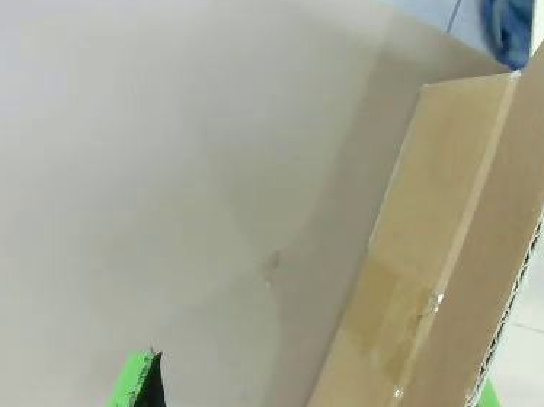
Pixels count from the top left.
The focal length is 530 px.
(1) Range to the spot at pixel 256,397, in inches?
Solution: Approximately 12.7in.
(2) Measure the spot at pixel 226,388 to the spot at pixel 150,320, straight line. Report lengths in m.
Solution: Approximately 0.066m.
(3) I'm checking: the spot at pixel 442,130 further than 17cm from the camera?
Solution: yes
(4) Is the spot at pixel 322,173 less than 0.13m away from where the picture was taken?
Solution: no
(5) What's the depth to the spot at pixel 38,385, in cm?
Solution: 29.5cm or so.
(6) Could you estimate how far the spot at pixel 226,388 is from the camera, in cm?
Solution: Looks like 31.8cm.
